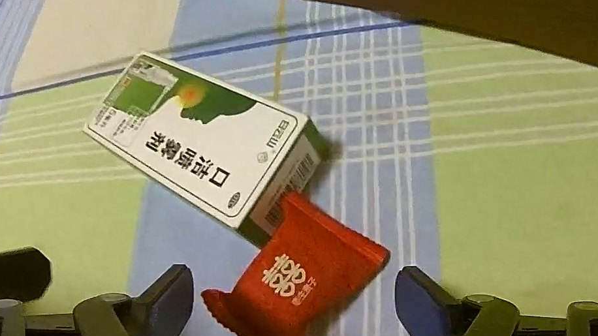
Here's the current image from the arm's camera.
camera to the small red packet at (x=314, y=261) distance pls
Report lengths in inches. Somewhere near 7.2 inches.
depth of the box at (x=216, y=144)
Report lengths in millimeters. Roughly 209 millimeters.
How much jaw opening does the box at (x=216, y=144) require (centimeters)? 5.4 centimeters
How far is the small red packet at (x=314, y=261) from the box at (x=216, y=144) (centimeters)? 6.7 centimeters or so.
